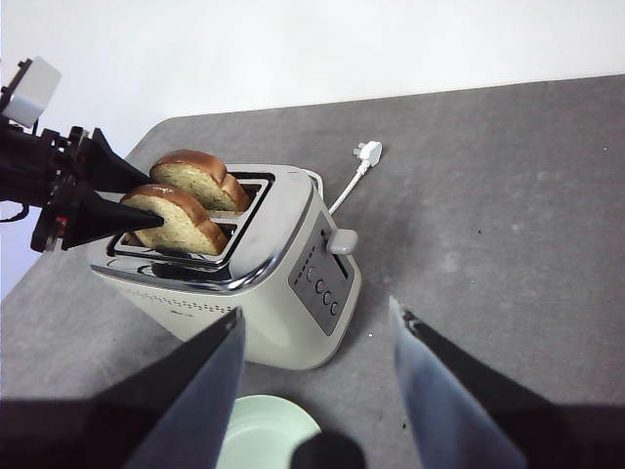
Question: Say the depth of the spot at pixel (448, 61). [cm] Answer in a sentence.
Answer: The distance from the camera to the spot at pixel (448, 61) is 70.1 cm.

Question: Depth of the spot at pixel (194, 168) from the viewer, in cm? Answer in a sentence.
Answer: The spot at pixel (194, 168) lies at roughly 43.5 cm from the camera.

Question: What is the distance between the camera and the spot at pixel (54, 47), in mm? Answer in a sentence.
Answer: The estimated depth of the spot at pixel (54, 47) from the camera is 1013 mm.

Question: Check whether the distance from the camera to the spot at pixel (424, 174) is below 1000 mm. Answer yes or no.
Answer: Yes.

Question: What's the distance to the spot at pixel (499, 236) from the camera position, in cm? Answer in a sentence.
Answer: From the viewpoint of this photo, the spot at pixel (499, 236) is 51.4 cm away.

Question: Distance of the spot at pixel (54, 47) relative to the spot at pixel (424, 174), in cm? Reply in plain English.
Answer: Straight-line distance, the spot at pixel (424, 174) to the spot at pixel (54, 47): 91.8 cm.

